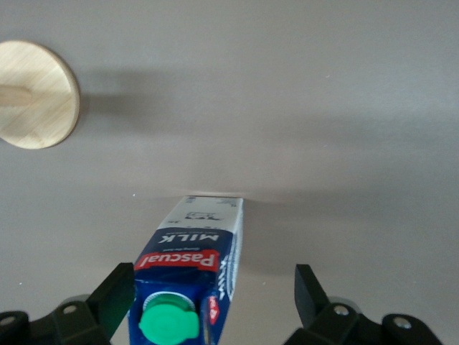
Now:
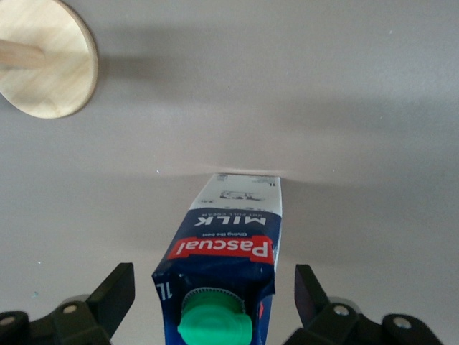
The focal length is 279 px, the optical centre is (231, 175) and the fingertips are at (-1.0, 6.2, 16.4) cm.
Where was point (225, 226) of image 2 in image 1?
[183, 243]
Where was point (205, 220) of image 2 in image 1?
[168, 238]
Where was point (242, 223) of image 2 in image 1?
[197, 239]
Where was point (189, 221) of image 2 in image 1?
[155, 239]
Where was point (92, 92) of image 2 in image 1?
[74, 125]
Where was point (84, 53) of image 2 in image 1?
[67, 92]
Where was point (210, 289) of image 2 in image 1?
[166, 293]
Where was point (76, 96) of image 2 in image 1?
[59, 129]
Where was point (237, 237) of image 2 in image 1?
[191, 251]
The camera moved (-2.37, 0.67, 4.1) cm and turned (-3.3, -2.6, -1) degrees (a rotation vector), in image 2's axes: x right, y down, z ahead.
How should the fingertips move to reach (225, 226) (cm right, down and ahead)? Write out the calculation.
In image 1: (183, 243)
Lens distortion: small
Corrected for the turn = (183, 243) rotated by (3.3, 2.6, 1) degrees = (195, 225)
Disparity in x = 195 - 225 = -30 px
Pixels from centre = 195 - 231 = -36 px
Depth = (focal length × move right - pixels from centre × move ahead) / disparity = (279 × (-2.37) - (-36) × 4.1) / (-30) = (-661.23 - (-147.6)) / (-30) = -513.63 / (-30) = 17.1 cm
Right of the camera = (x - centre x) × depth / focal length = (225 - 231) × 17.1 / 279 = -0.4 cm
Down from the camera = (y - centre y) × depth / focal length = (226 - 175) × 17.1 / 279 = 3.1 cm
From the fingertips = (right, down, depth) - fingertips = (-0.4, 3.1, 17.1) - (-1.0, 6.2, 16.4) = (0.6, -3.1, 0.7) cm
Between the fingers? no
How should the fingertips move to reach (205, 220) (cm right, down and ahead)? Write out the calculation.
In image 1: (168, 238)
Lens distortion: small
Corrected for the turn = (168, 238) rotated by (3.3, 2.6, 1) degrees = (181, 220)
Disparity in x = 181 - 205 = -24 px
Pixels from centre = 181 - 231 = -50 px
Depth = (focal length × move right - pixels from centre × move ahead) / disparity = (279 × (-2.37) - (-50) × 4.1) / (-24) = (-661.23 - (-205)) / (-24) = -456.23 / (-24) = 19.0 cm
Right of the camera = (x - centre x) × depth / focal length = (205 - 231) × 19.0 / 279 = -1.8 cm
Down from the camera = (y - centre y) × depth / focal length = (220 - 175) × 19.0 / 279 = 3.1 cm
From the fingertips = (right, down, depth) - fingertips = (-1.8, 3.1, 19.0) - (-1.0, 6.2, 16.4) = (-0.8, -3.1, 2.6) cm
Between the fingers? no
